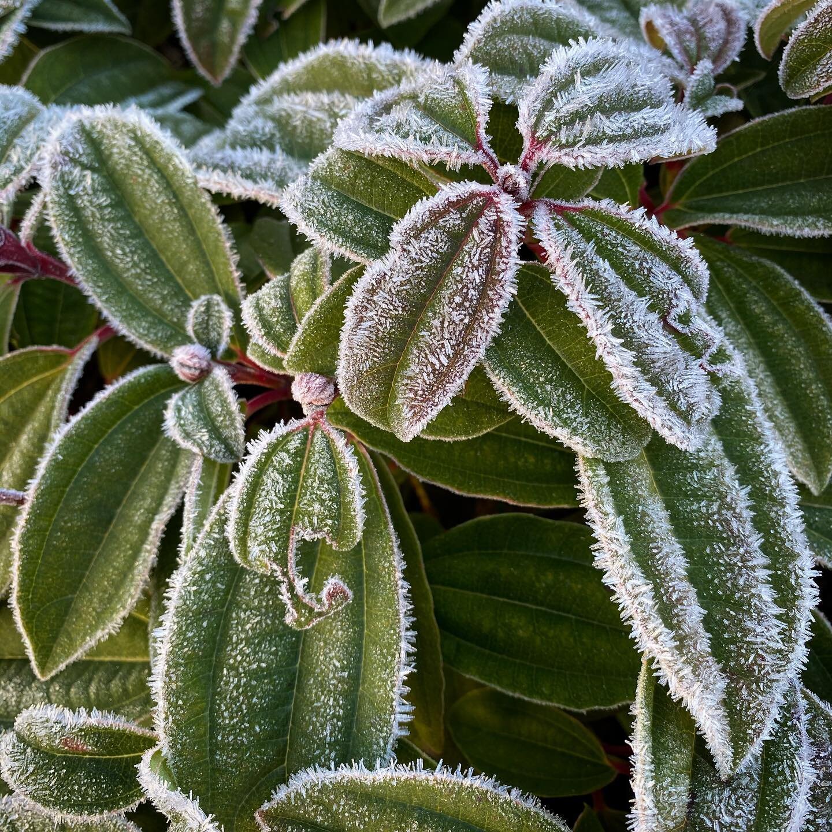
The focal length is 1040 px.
**Question:** Where along the depth axis is the frosted leaf @ (711, 570), counting from the camera?
**Answer:** Roughly 26.2 centimeters.

**Question:** Please tell me the depth of the surface at (736, 650) as seen from the camera.
**Answer:** Roughly 25.6 centimeters.

**Question:** From the camera, how far is the surface at (604, 75)?
**Answer:** Roughly 26.2 centimeters.

**Question:** Would you say the surface at (721, 709) is behind the surface at (824, 450), depth-wise, from the camera's view? Yes or no?
**Answer:** No.

